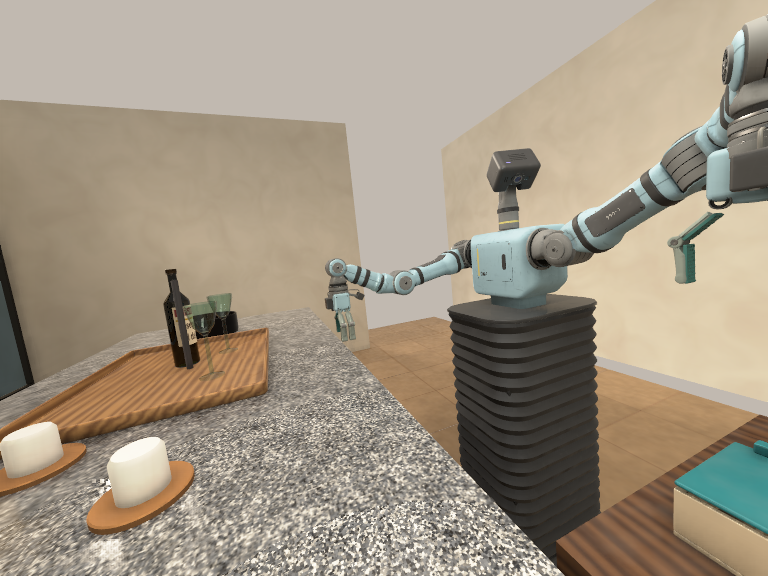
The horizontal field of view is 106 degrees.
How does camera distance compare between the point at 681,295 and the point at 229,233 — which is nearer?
the point at 681,295

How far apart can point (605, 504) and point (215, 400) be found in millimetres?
1698

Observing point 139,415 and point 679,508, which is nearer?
point 679,508

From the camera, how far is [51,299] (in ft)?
8.905

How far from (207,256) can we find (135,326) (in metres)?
0.985

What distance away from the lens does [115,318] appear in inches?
114.07

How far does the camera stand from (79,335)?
9.203ft

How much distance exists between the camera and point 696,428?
1738 millimetres

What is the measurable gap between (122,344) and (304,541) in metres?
1.730

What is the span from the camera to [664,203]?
517 millimetres

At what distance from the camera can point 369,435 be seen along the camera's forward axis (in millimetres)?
523

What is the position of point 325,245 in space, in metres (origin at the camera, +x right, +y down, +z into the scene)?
(-0.731, -0.531, 3.607)

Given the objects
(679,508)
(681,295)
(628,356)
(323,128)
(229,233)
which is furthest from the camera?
(323,128)

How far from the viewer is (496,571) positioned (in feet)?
0.935

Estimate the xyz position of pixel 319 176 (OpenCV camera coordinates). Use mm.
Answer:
(-788, -1362, 3526)

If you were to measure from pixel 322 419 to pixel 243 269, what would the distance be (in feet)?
10.207

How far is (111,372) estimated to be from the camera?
1025 millimetres

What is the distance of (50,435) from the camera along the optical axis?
520 mm

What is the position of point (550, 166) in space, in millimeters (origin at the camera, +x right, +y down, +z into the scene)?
(1791, -1307, 3104)

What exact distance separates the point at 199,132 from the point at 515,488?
3910 mm

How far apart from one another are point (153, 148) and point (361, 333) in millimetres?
3013

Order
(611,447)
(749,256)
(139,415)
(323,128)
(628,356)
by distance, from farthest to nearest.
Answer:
(323,128) → (628,356) → (749,256) → (611,447) → (139,415)
